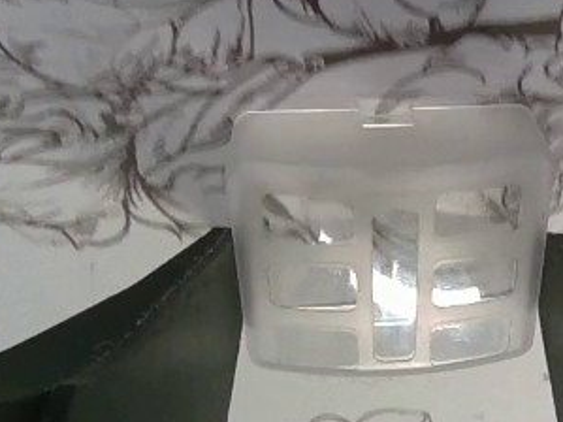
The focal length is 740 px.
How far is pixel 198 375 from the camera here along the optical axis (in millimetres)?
120

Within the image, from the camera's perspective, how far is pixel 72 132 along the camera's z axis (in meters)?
0.15

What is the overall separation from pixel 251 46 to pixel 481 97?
4.5 centimetres

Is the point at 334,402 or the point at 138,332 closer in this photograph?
the point at 138,332

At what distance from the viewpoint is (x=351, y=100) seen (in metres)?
0.14

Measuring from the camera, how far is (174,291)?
113 millimetres

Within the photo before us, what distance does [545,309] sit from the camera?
0.14 m

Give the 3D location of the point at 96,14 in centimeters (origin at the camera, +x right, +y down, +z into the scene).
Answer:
(-3.2, -3.5, 13.5)

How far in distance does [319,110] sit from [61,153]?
2.01 inches

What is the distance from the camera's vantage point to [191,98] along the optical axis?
0.14 meters

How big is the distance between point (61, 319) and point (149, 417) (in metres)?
0.08

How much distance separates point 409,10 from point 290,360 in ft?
0.24

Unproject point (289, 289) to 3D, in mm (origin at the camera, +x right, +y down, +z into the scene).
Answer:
(2, 15, 143)

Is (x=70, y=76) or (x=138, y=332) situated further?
(x=70, y=76)

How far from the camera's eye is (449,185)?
13.0 centimetres

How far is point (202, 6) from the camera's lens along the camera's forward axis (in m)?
0.13

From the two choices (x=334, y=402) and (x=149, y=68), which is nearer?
(x=149, y=68)
